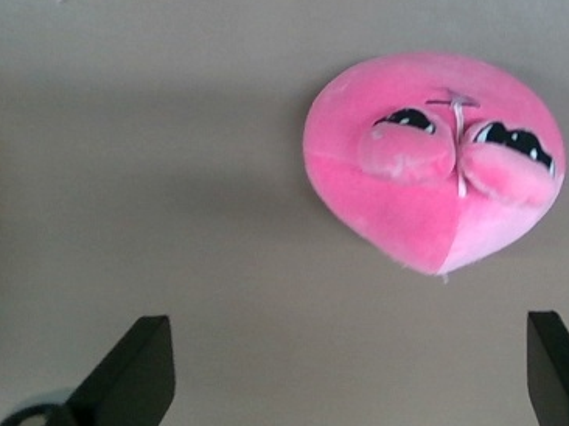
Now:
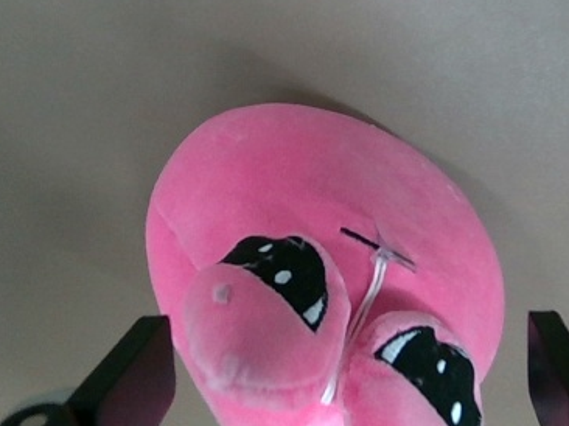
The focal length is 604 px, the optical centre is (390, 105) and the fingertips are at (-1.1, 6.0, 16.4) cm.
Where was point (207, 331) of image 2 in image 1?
[378, 151]
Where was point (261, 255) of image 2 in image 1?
[388, 118]
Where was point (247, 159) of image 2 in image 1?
[354, 94]
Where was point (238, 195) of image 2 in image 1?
[358, 113]
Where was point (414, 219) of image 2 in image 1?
[467, 83]
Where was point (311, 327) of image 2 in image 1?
[431, 137]
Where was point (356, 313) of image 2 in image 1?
[455, 133]
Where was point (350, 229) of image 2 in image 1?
[431, 99]
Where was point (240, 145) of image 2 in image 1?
[345, 91]
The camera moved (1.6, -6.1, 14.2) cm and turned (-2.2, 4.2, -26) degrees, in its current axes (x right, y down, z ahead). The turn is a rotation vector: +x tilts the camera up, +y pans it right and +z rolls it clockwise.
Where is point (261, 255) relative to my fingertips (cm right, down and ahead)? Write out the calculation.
Match in image 1: (388, 118)
Lens distortion: small
Without the rotation = (388, 118) rotated by (2.2, -4.2, 26) degrees = (345, 83)
Shift in y = 83 − 255 = -172 px
Pixels from centre = 83 − 105 = -22 px
Depth = (focal length × move down − pixels from centre × move ahead) ÷ shift = (604 × (-6.1) − (-22) × 14.2) ÷ (-172) = (-3684.4 − (-312.4)) ÷ (-172) = -3372 ÷ (-172) = 19.6 cm
Right of the camera = (x − centre x) × depth ÷ focal length = (261 − 390) × 19.6 ÷ 604 = -4.2 cm
Down from the camera = (y − centre y) × depth ÷ focal length = (255 − 105) × 19.6 ÷ 604 = 4.9 cm
Offset = (right, down, depth) − fingertips = (-4.2, 4.9, 19.6) − (-1.1, 6.0, 16.4) = (-3.1, -1.1, 3.2) cm
Would the fingertips close on that exact spot? no
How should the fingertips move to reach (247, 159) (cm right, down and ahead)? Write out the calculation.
Match in image 1: (354, 94)
Lens distortion: small
Without the rotation = (354, 94) rotated by (2.2, -4.2, 26) degrees = (324, 47)
Shift in y = 47 − 159 = -112 px
Pixels from centre = 47 − 105 = -58 px
Depth = (focal length × move down − pixels from centre × move ahead) ÷ shift = (604 × (-6.1) − (-58) × 14.2) ÷ (-112) = (-3684.4 − (-823.6)) ÷ (-112) = -2860.8 ÷ (-112) = 25.5 cm
Right of the camera = (x − centre x) × depth ÷ focal length = (247 − 390) × 25.5 ÷ 604 = -6.0 cm
Down from the camera = (y − centre y) × depth ÷ focal length = (159 − 105) × 25.5 ÷ 604 = 2.3 cm
Offset = (right, down, depth) − fingertips = (-6.0, 2.3, 25.5) − (-1.1, 6.0, 16.4) = (-4.9, -3.7, 9.1) cm
Would the fingertips close on that exact spot? no
